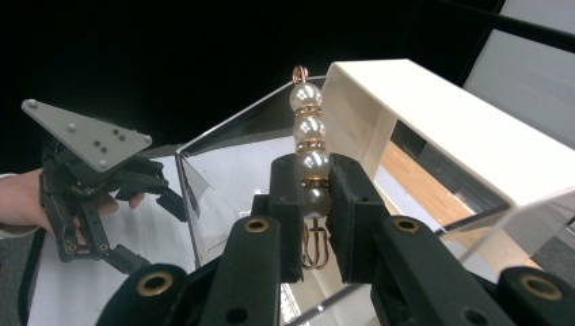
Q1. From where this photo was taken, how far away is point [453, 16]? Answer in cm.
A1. 102.6 centimeters

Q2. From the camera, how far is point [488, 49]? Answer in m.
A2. 1.443 meters

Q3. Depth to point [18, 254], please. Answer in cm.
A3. 96.1 centimeters

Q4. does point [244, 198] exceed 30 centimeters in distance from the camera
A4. No

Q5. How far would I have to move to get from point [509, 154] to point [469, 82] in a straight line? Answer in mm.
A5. 1739 millimeters

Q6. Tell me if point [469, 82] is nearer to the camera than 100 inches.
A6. Yes

